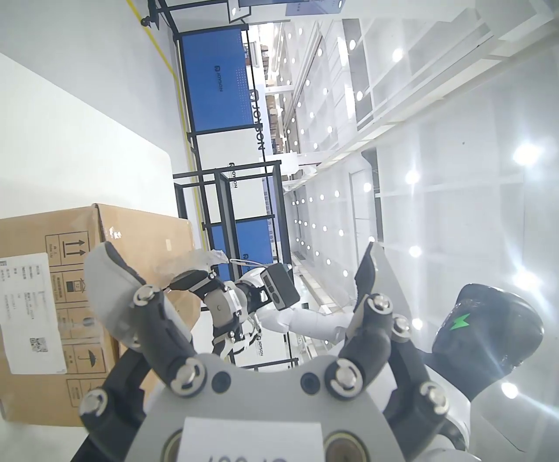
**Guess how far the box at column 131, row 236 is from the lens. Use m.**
About 0.253 m

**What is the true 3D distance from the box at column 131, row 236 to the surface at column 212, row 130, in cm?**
About 339.9 cm

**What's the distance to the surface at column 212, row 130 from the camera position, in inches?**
About 124.9 in

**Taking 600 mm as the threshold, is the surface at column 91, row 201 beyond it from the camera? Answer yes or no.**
No

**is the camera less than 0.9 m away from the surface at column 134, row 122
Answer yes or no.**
No

